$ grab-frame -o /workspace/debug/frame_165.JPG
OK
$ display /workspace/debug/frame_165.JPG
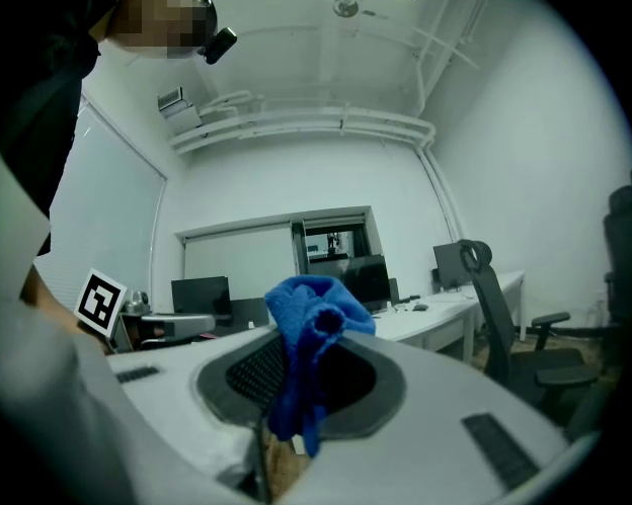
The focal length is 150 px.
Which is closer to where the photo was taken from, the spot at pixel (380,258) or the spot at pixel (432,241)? The spot at pixel (380,258).
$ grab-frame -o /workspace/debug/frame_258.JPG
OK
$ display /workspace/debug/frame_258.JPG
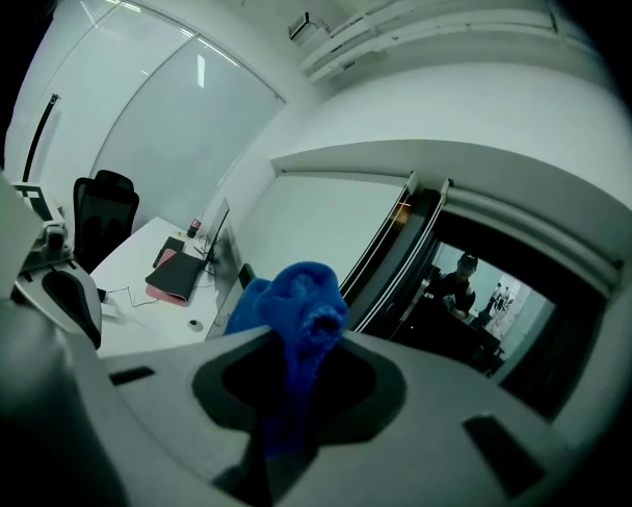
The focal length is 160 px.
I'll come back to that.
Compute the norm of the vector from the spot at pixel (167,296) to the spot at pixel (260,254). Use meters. 0.61 metres.
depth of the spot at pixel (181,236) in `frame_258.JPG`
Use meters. 1.03 metres.
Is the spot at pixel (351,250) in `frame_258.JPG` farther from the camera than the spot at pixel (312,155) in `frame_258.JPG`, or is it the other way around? The spot at pixel (312,155) in `frame_258.JPG`.
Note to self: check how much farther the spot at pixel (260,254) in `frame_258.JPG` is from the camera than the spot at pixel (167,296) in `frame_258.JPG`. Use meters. 0.51 metres.
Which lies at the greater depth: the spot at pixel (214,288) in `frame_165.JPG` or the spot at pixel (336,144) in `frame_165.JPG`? The spot at pixel (336,144) in `frame_165.JPG`.
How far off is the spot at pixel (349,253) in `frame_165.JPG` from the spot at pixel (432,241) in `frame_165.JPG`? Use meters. 0.99 metres.
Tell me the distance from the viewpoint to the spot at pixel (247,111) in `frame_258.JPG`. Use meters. 1.05 metres.
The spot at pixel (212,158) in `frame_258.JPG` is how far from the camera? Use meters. 1.08 metres.
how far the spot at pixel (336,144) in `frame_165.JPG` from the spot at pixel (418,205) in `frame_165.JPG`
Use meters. 1.28 metres.
